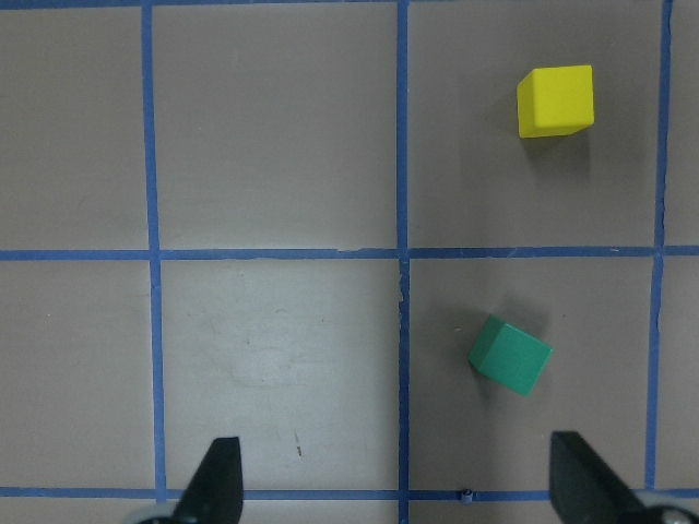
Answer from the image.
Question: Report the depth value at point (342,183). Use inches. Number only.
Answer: 18.9

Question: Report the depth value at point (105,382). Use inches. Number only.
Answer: 19.5

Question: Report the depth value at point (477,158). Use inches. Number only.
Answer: 18.8

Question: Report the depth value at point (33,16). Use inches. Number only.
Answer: 18.7

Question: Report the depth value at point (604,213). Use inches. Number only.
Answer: 18.8

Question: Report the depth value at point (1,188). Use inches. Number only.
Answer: 19.1

